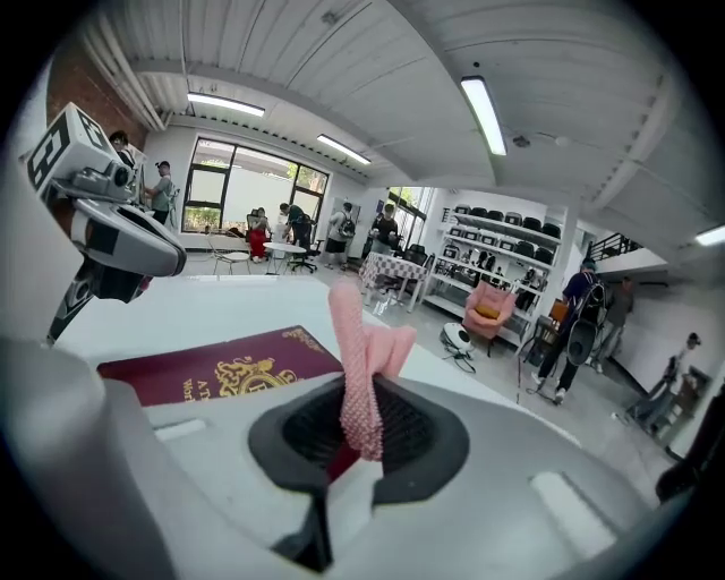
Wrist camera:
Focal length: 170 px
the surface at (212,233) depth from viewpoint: 10ft
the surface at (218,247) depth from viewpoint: 10ft
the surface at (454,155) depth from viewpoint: 8ft
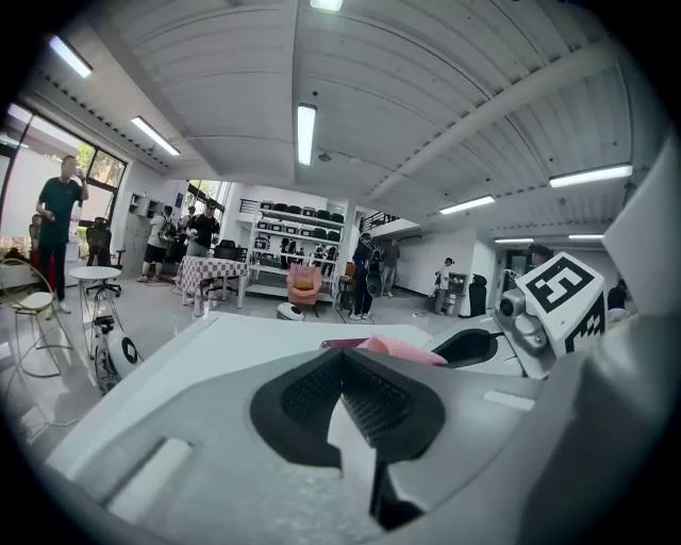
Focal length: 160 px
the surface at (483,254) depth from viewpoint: 13ft
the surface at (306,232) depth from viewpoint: 12ft
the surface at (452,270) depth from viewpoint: 15ft
